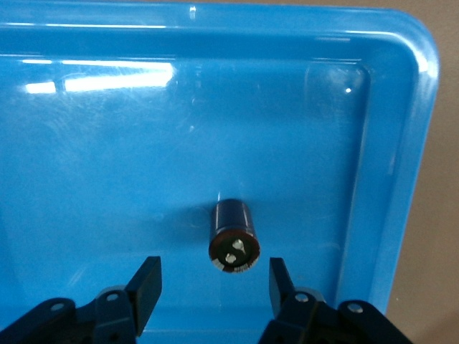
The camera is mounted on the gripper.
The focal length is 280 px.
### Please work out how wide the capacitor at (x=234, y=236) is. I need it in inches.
My estimate is 1 in.

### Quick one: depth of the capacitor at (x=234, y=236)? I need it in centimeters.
Estimated at 16 cm.

